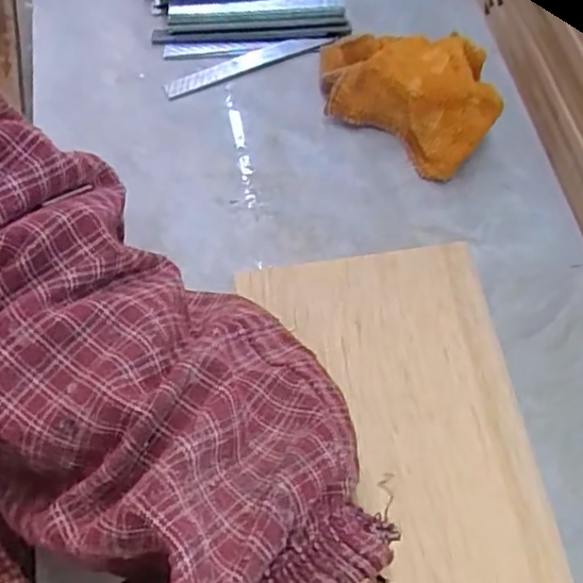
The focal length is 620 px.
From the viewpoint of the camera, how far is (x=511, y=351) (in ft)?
1.03

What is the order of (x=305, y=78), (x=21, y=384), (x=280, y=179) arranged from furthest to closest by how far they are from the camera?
1. (x=305, y=78)
2. (x=280, y=179)
3. (x=21, y=384)

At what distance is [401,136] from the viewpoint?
1.231 feet

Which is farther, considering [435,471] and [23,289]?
[435,471]

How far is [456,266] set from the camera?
10.37 inches

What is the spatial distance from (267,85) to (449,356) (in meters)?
0.24

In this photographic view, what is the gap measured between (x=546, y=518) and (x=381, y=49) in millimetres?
259

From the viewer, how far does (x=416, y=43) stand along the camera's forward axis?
35.5cm

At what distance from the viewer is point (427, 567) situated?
0.700 ft

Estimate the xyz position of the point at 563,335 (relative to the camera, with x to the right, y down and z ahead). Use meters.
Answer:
(0.140, 0.023, 0.318)

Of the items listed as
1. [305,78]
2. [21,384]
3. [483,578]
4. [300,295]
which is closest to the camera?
[21,384]

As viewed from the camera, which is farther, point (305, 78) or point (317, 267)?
point (305, 78)

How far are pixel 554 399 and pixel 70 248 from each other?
0.24 metres

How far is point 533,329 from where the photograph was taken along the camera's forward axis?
31.9 centimetres

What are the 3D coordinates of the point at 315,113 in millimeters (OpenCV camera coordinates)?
(15, -112, 388)

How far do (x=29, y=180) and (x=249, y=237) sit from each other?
171 millimetres

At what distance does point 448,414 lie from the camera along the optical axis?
0.776 feet

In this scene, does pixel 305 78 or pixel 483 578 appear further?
pixel 305 78

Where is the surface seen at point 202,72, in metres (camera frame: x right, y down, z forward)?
(-0.060, -0.147, 0.415)

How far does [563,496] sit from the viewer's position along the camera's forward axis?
0.930 feet

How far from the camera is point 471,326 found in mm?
249

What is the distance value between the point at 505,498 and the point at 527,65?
0.26 metres

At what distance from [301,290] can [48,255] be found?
4.16 inches
